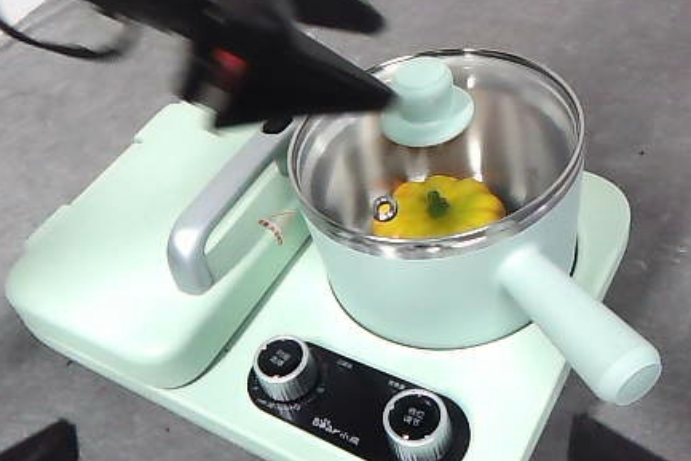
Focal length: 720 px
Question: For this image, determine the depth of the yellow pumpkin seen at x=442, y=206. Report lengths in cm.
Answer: Estimated at 39.9 cm.

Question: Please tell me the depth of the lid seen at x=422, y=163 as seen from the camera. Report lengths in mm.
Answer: Its depth is about 422 mm.

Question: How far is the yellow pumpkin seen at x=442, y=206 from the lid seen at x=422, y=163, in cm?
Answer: Estimated: 3.7 cm.

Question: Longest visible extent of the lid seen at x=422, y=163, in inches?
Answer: My estimate is 6.1 in.

